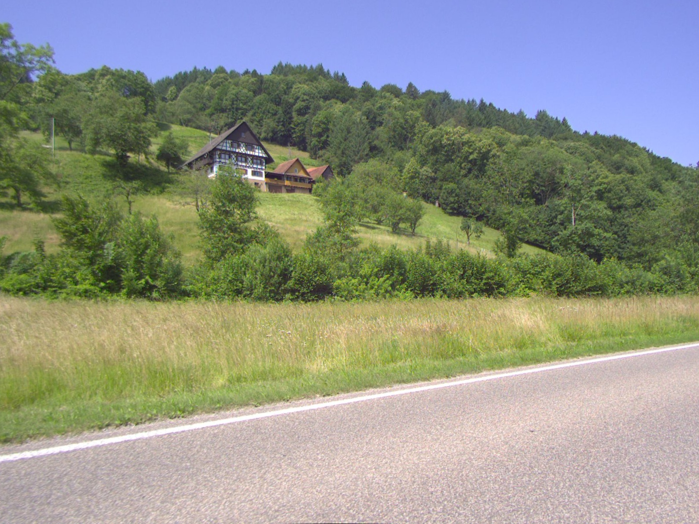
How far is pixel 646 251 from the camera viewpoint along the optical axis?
61007 millimetres

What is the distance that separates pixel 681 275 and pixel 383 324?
42.5 m

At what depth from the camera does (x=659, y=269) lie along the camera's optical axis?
1460 inches

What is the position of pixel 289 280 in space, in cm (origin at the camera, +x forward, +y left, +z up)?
(2693, 375, -114)

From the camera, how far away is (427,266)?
1207 inches

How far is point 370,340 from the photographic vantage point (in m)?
7.28

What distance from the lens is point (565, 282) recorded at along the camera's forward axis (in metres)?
32.5

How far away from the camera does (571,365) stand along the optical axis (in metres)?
7.14

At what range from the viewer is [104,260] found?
2518 centimetres

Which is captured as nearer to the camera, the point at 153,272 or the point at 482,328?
the point at 482,328

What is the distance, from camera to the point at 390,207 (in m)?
79.5

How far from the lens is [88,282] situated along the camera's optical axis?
24.2m

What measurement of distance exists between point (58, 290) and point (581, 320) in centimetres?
2509

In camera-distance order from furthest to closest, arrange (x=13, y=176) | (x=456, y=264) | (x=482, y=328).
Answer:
(x=13, y=176)
(x=456, y=264)
(x=482, y=328)

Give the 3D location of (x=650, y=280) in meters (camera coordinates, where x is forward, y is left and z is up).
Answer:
(35.77, -24.69, -1.50)

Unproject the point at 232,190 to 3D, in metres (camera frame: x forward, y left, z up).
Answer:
(39.70, 10.87, 6.35)

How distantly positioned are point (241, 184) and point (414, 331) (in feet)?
118

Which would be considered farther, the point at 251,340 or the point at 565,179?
the point at 565,179

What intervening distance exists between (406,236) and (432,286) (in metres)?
46.7

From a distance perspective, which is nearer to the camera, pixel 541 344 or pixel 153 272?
pixel 541 344

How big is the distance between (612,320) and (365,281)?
1904 centimetres

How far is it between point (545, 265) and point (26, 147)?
6563 cm

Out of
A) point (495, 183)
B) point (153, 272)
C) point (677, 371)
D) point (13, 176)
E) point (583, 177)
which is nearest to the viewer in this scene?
point (677, 371)
